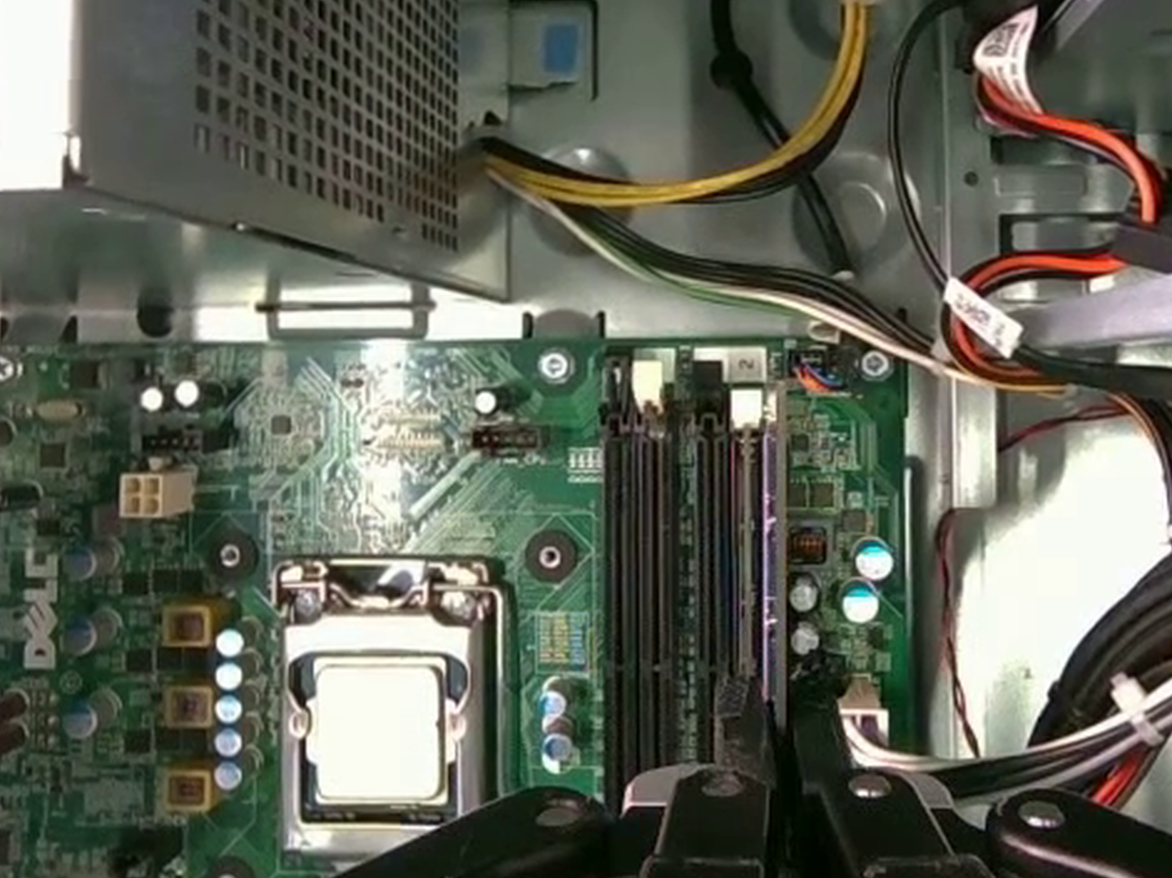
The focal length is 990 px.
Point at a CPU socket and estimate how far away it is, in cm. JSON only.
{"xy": [396, 652], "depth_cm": 22.1}
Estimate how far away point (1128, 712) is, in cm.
16.4
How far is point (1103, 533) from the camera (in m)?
0.23
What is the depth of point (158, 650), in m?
0.23
